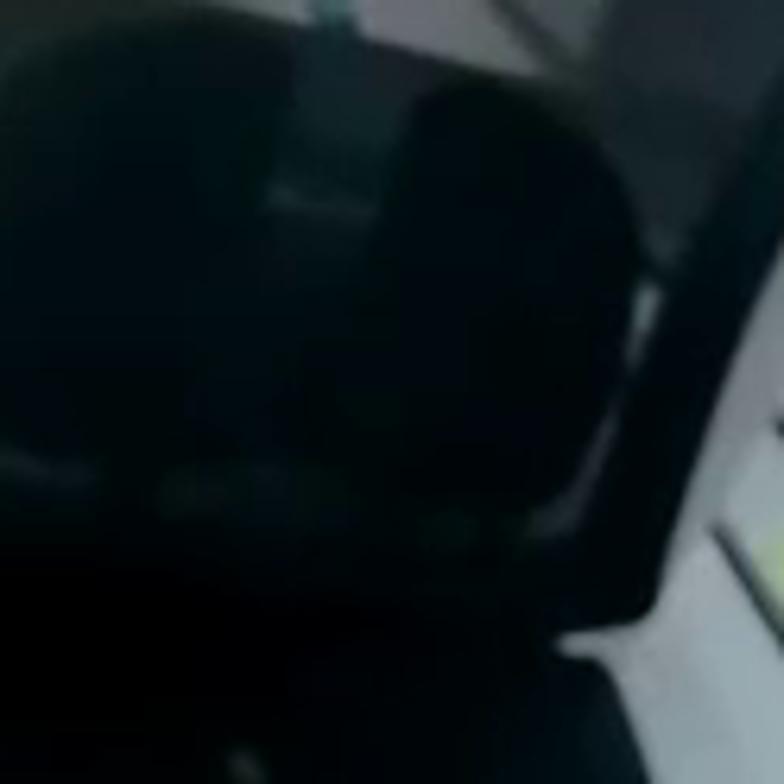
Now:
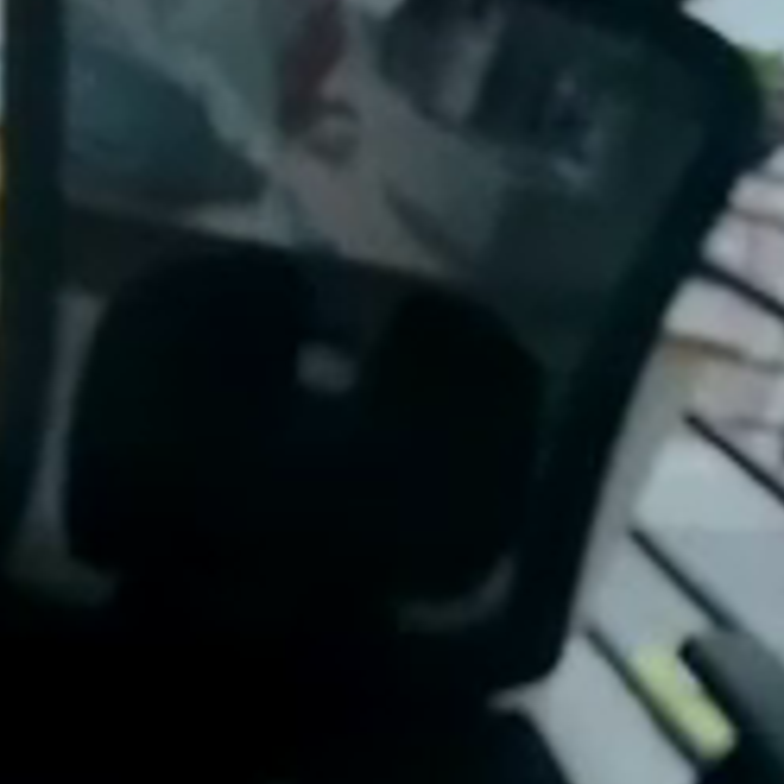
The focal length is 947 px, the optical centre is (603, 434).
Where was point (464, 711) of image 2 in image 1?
[529, 656]
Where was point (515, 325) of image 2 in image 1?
[603, 140]
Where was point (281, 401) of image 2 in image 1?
[253, 232]
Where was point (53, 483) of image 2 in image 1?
out of view
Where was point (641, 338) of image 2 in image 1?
out of view
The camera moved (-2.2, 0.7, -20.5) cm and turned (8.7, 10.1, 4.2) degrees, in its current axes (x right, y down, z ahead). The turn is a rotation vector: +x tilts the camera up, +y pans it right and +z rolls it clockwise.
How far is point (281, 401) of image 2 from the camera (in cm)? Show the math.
Same point in image 1: (253, 232)
Lens distortion: too large to triangulate
Depth by eye: about 58.6 cm
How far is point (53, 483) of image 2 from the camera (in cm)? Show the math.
Same point in image 1: out of view, so can't triangulate
Depth by eye: about 52.8 cm
